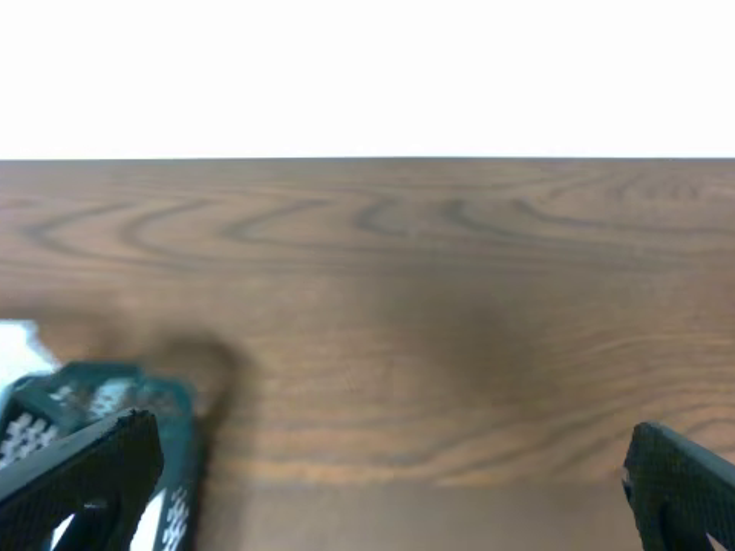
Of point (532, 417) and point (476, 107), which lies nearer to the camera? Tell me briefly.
Checking point (532, 417) against point (476, 107), the one with less depth is point (532, 417).
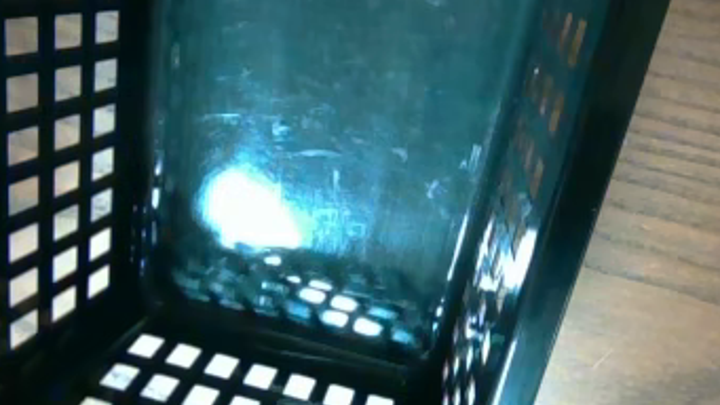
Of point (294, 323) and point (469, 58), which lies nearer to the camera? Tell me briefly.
Checking point (294, 323) against point (469, 58), the one with less depth is point (469, 58).
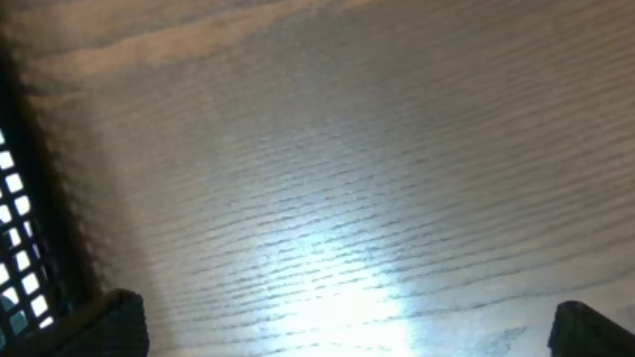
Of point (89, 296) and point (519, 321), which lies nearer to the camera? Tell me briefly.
Checking point (89, 296) against point (519, 321), the one with less depth is point (519, 321).
